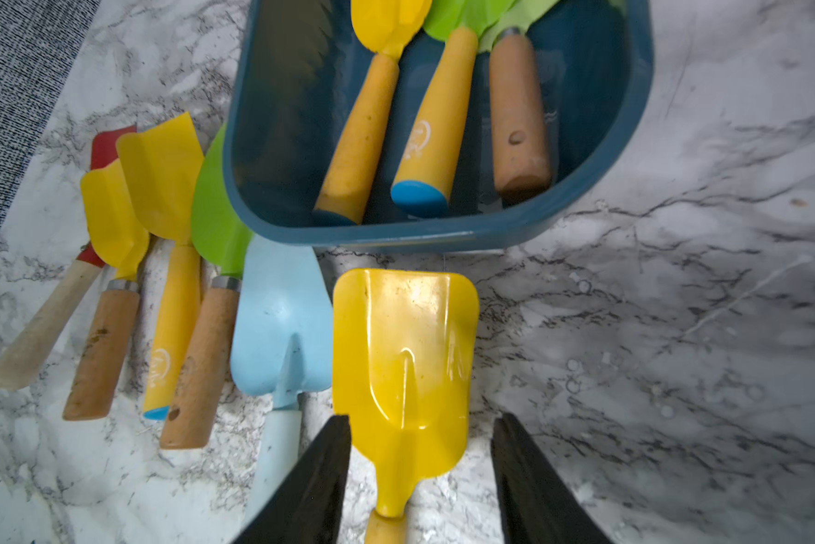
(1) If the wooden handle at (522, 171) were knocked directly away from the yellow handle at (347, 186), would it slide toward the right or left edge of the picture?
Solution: Right
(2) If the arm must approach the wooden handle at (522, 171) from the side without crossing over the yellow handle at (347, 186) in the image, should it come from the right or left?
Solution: Right
